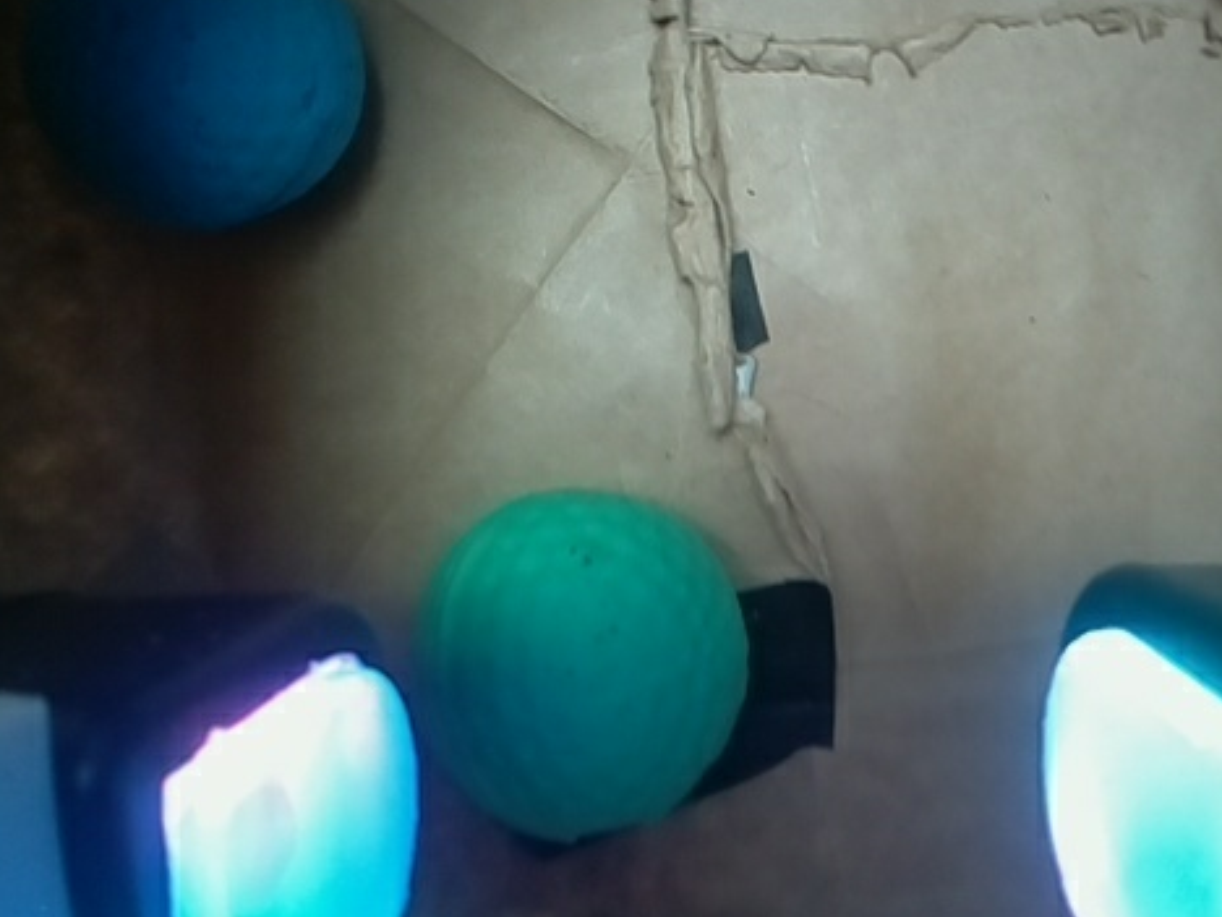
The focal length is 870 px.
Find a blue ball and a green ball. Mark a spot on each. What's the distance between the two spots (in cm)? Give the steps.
Blue ball: at (197, 64), depth ≈ 9.9 cm
Green ball: at (583, 649), depth ≈ 9.6 cm
Gap in the image plane ≈ 8.2 cm
Depth gap = 9.9 − 9.6 = 0.3 cm
Straight-line distance = √(gap in the image plane² + depth gap²) = √(8.2² + 0.3²) = 8.2 cm
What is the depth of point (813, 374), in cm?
12.9
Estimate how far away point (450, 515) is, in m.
0.132
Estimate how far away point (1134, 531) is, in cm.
12.8
